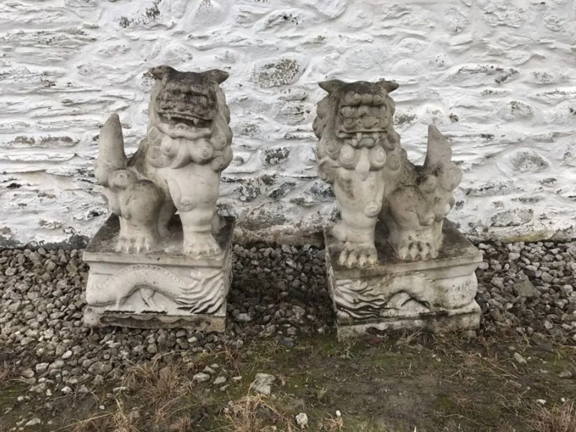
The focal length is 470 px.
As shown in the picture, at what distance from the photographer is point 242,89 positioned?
2.97 metres

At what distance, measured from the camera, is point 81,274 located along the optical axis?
2.95m

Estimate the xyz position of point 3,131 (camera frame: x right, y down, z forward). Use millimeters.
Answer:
(-1838, -543, 3015)

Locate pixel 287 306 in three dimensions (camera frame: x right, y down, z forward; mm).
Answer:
(-4, 498, 2561)

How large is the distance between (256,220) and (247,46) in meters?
1.15

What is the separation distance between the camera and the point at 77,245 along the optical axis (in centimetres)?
332

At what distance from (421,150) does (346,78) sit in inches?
27.2

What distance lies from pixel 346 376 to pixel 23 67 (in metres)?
2.61

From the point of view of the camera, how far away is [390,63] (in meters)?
2.93

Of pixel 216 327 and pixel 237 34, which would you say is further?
pixel 237 34

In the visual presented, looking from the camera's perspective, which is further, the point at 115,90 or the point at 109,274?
the point at 115,90

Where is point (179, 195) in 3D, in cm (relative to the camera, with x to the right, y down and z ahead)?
(-48, -9, 209)

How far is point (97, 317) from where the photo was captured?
2.37 meters

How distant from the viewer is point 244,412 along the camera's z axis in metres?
1.84

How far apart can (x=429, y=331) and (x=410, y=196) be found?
70 centimetres

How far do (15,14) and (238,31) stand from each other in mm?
1311

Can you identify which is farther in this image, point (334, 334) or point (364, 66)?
point (364, 66)

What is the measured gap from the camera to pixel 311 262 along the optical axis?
3.11 metres

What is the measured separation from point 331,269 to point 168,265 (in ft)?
2.72

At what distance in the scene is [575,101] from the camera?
9.95ft

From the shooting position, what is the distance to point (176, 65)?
2901mm

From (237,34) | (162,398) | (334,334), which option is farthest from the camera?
(237,34)

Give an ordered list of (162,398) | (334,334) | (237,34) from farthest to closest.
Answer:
(237,34) > (334,334) > (162,398)
